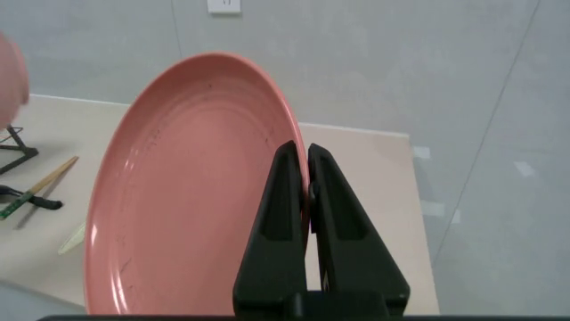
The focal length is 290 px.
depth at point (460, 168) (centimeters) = 69.8
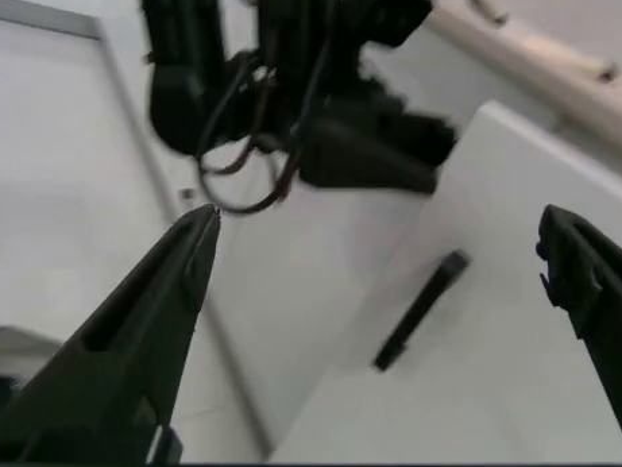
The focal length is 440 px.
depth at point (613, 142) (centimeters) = 26.3
